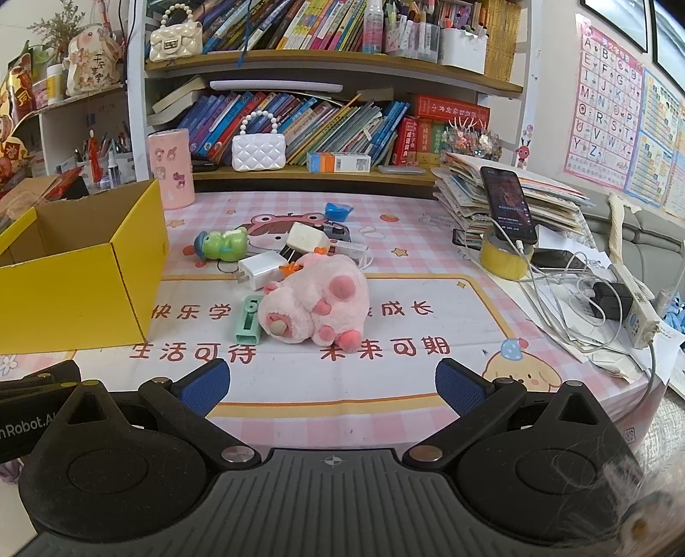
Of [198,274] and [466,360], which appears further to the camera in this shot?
[198,274]

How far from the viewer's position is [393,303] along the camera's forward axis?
378 millimetres

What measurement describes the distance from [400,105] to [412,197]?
0.781ft

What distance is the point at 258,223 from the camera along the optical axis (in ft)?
1.799

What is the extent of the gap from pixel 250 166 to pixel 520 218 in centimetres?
57.2

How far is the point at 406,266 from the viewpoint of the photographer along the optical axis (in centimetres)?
45.2

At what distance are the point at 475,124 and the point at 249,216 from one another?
597mm

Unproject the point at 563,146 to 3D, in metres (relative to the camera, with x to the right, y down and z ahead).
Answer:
(0.909, -0.543, 0.921)

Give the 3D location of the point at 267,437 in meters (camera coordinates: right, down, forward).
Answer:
(-0.050, 0.119, 0.225)

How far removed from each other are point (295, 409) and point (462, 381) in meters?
0.178

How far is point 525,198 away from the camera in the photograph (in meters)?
0.465

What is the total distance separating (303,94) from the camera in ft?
2.169

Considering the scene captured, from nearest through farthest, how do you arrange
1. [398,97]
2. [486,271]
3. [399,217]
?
1. [486,271]
2. [399,217]
3. [398,97]

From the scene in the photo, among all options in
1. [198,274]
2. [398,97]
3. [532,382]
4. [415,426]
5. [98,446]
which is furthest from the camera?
[398,97]

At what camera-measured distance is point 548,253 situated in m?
0.497

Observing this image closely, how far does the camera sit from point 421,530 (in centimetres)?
3.7

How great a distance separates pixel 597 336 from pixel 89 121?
1.458m

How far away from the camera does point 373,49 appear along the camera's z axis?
0.573 m

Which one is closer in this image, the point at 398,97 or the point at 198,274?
the point at 198,274

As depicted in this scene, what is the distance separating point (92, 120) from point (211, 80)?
569mm

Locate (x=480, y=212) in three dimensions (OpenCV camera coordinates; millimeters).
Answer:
(280, -136, 546)

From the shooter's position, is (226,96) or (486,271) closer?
(486,271)

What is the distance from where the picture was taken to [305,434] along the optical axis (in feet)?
0.755
